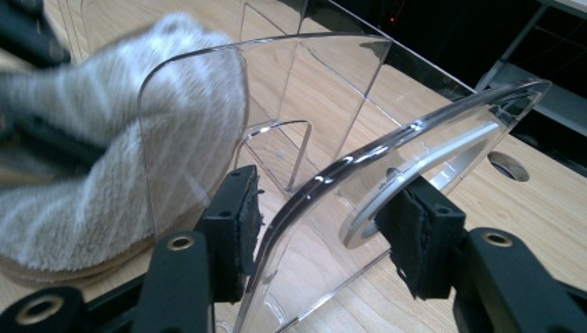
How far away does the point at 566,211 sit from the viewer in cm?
31.4

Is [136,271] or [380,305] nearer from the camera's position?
[136,271]

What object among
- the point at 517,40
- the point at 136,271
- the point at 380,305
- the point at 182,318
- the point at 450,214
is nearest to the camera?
the point at 182,318

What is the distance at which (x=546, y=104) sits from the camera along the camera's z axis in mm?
1594

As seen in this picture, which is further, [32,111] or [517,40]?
[517,40]

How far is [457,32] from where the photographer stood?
146.9cm

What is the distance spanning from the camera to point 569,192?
343mm

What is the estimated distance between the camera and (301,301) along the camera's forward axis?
182 mm

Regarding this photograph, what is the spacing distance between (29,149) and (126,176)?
39 millimetres

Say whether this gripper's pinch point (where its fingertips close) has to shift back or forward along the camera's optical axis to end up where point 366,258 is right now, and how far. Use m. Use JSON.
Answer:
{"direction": "forward", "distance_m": 0.100}

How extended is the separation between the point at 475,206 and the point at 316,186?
0.904 feet

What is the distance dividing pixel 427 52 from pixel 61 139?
1.795 m

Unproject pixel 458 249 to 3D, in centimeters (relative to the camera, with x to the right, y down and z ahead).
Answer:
(4.0, 2.0, 7.2)

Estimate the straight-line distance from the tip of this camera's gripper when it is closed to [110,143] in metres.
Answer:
0.094

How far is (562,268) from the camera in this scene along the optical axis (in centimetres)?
25.4

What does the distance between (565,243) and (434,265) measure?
0.987ft

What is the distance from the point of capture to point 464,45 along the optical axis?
5.011 ft

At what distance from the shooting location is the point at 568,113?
1.553m

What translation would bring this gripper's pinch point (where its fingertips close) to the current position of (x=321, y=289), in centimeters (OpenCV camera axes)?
(0.9, 7.1, 7.8)

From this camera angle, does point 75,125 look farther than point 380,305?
No

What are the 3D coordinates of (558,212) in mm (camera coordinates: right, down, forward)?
(275, 48, 309)

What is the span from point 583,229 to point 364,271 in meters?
0.258

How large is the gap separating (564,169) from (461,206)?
21.0 cm

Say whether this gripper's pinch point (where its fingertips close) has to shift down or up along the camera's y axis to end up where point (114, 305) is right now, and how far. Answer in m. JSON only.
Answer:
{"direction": "down", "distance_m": 0.023}

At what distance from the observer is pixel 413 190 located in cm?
8.3

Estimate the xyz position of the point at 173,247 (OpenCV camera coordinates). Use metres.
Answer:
(-0.026, 0.018, 0.066)

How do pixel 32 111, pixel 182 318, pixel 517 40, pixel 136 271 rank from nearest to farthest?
pixel 182 318 < pixel 32 111 < pixel 136 271 < pixel 517 40
